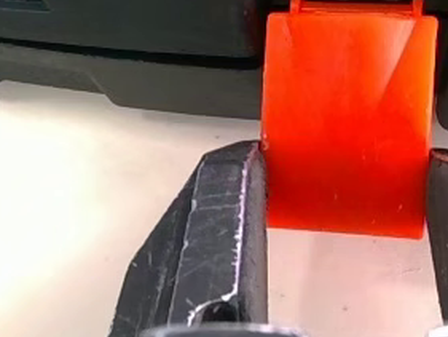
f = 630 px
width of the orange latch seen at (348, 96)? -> 27 millimeters
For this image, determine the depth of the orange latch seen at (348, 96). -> 102 millimeters
